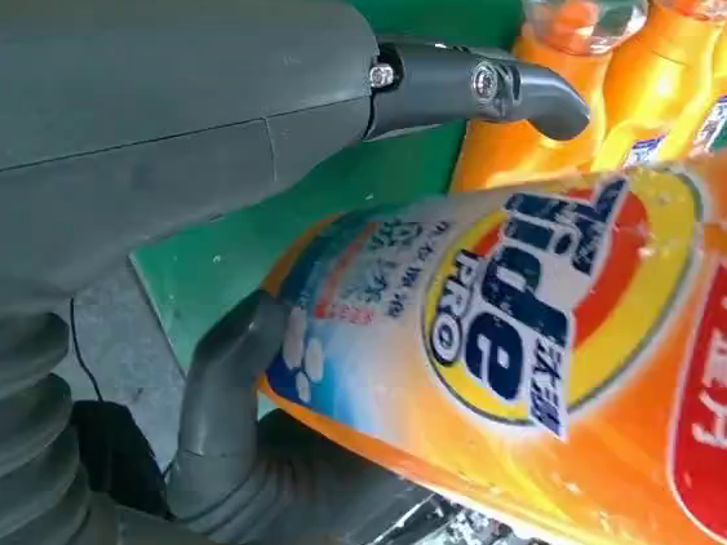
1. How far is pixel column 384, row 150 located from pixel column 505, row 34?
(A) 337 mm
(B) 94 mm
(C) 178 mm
B
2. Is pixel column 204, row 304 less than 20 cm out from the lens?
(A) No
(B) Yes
A
